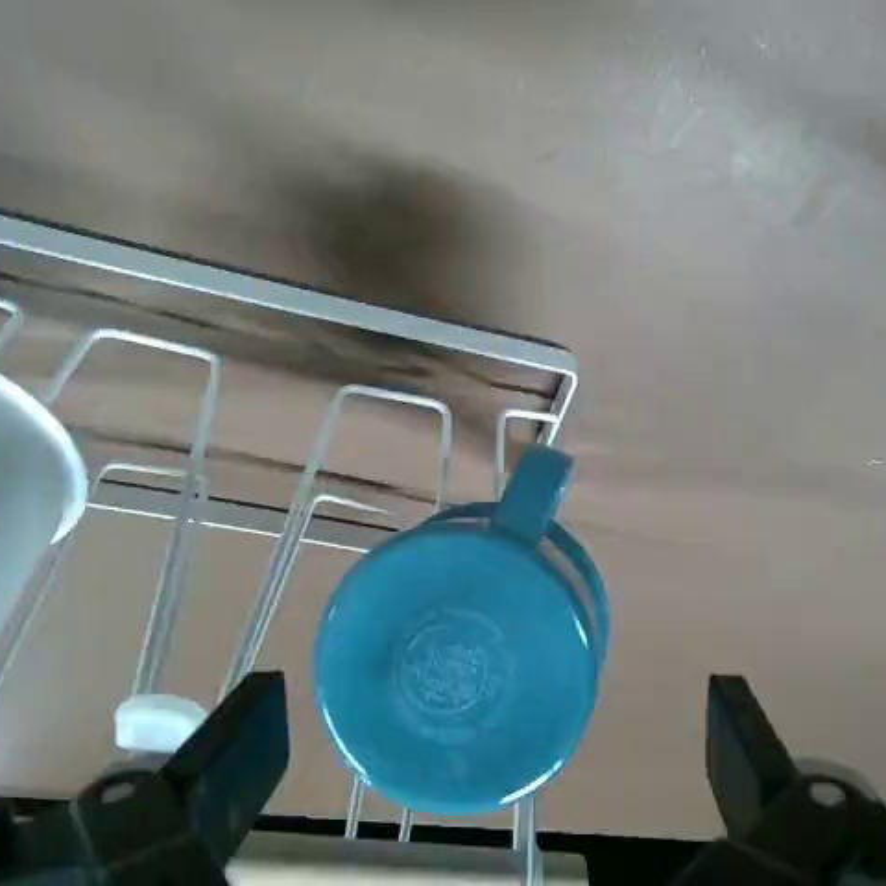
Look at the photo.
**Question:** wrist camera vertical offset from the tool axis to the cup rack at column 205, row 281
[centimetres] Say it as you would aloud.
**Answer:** ten centimetres up

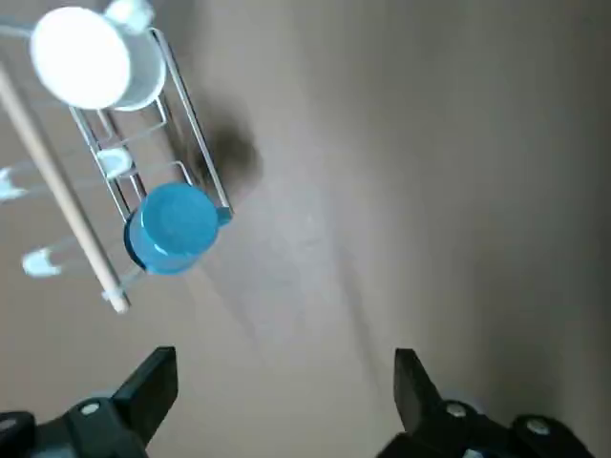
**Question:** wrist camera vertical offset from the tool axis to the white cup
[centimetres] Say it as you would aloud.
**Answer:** sixteen centimetres up

